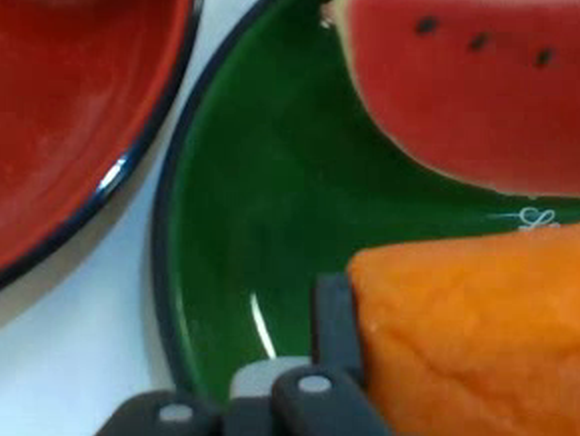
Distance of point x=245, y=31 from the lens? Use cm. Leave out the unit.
34
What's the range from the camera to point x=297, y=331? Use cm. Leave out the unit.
35
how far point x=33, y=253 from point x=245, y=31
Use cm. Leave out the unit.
9
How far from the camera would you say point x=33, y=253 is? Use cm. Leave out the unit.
33
